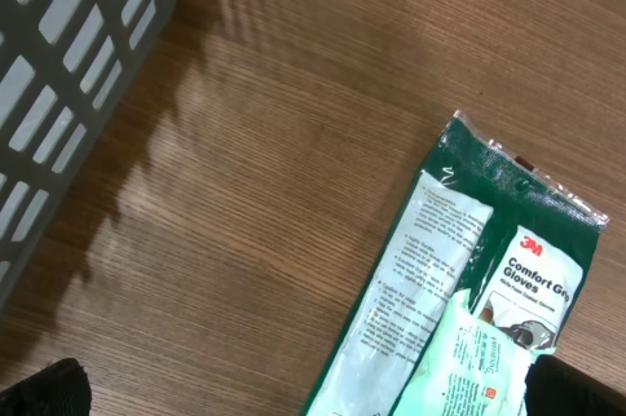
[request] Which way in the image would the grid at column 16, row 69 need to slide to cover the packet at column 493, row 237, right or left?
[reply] right
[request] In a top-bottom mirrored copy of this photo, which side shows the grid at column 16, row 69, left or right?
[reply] left
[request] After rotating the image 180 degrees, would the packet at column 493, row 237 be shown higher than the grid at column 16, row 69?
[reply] yes
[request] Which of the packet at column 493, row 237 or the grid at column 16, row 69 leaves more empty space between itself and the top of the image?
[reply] the packet
